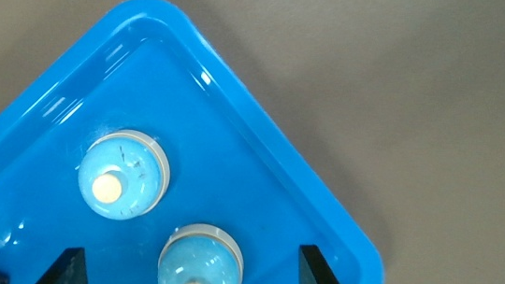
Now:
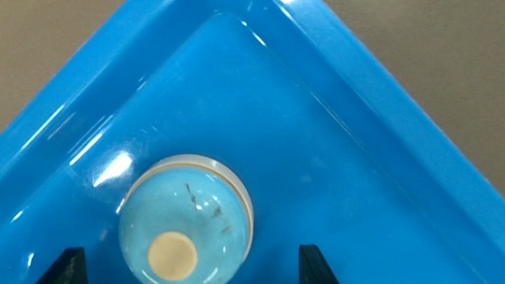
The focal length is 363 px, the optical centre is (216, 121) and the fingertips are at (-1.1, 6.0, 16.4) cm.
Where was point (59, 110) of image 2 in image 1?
[46, 94]
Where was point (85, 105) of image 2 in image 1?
[64, 91]
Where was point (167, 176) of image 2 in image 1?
[109, 141]
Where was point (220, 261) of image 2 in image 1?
[138, 194]
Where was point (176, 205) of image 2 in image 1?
[112, 159]
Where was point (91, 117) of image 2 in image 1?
[67, 99]
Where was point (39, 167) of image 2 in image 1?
[32, 130]
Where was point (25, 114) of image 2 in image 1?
[25, 95]
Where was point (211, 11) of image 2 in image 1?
[145, 38]
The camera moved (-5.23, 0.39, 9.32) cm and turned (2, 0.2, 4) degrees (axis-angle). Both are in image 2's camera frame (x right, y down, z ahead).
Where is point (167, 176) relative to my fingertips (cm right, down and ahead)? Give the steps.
Match in image 1: (109, 141)
Lens distortion: small
With the camera's turn undone = (109, 141) rotated by (-2, -0.2, -4) degrees = (109, 161)
Disparity in x = 109 - 167 = -58 px
Pixels from centre = 109 - 216 = -107 px
Depth = (focal length * move right - pixels from centre * move ahead) / disparity = (363 * (-5.23) - (-107) * 9.32) / (-58) = (-1898.49 - (-997.24)) / (-58) = -901.25 / (-58) = 15.5 cm
Right of the camera = (x - centre x) * depth / focal length = (167 - 216) * 15.5 / 363 = -2.1 cm
Down from the camera = (y - centre y) * depth / focal length = (176 - 121) * 15.5 / 363 = 2.3 cm
Offset = (right, down, depth) - fingertips = (-2.1, 2.3, 15.5) - (-1.1, 6.0, 16.4) = (-1.0, -3.7, -0.9) cm
Between the fingers? no
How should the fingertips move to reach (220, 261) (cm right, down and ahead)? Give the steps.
Match in image 1: (138, 194)
Lens distortion: small
With the camera's turn undone = (138, 194) rotated by (-2, -0.2, -4) degrees = (142, 213)
Disparity in x = 142 - 220 = -78 px
Pixels from centre = 142 - 216 = -74 px
Depth = (focal length * move right - pixels from centre * move ahead) / disparity = (363 * (-5.23) - (-74) * 9.32) / (-78) = (-1898.49 - (-689.68)) / (-78) = -1208.81 / (-78) = 15.5 cm
Right of the camera = (x - centre x) * depth / focal length = (220 - 216) * 15.5 / 363 = 0.2 cm
Down from the camera = (y - centre y) * depth / focal length = (261 - 121) * 15.5 / 363 = 6.0 cm
Offset = (right, down, depth) - fingertips = (0.2, 6.0, 15.5) - (-1.1, 6.0, 16.4) = (1.3, 0.0, -0.9) cm
Between the fingers? yes
